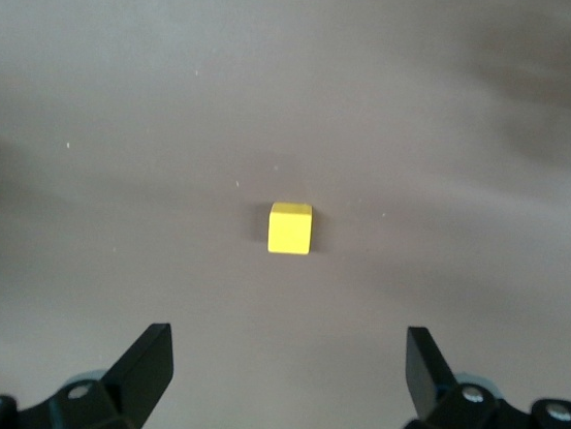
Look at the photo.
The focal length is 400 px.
Prompt: How far is the yellow block from the end effector fingertips?
Response: Around 12.2 inches to the yellow block.

